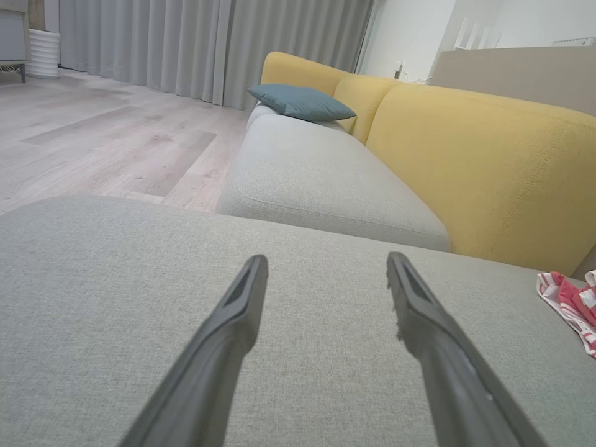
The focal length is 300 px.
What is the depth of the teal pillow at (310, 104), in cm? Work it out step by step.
Physical size ≈ 65.2 cm
Edges: (247, 89), (355, 115)
Size in the image = √((355 - 247)² + (115 - 89)²) = 111 px
Distance = focal length × physical size / size in the image = 300 × 65.2 / 111 = 176.2 cm
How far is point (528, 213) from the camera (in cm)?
65.6
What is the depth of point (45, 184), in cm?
105.4
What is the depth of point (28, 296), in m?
0.24
